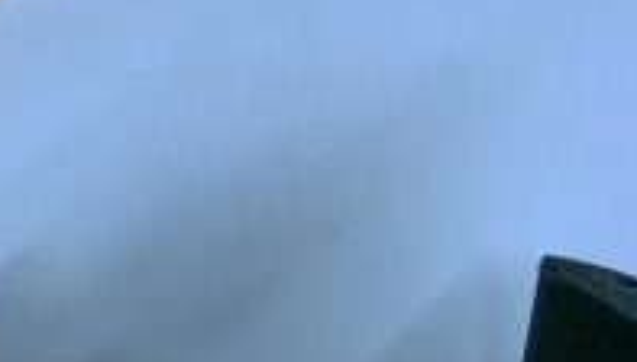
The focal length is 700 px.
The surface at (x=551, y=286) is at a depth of 9.1 centimetres.
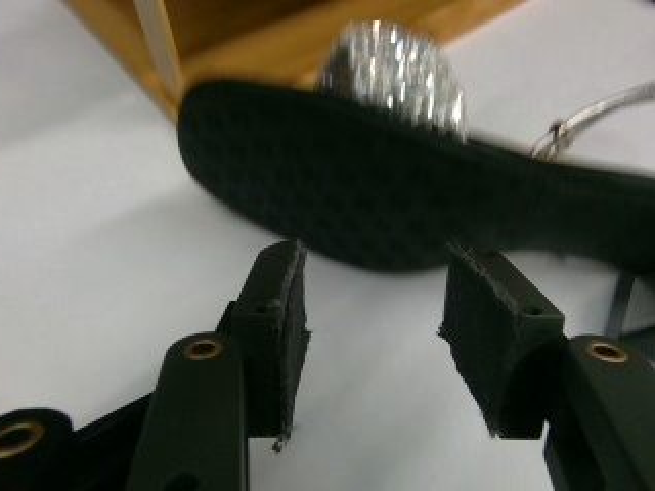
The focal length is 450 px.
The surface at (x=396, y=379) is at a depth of 17.8 centimetres.
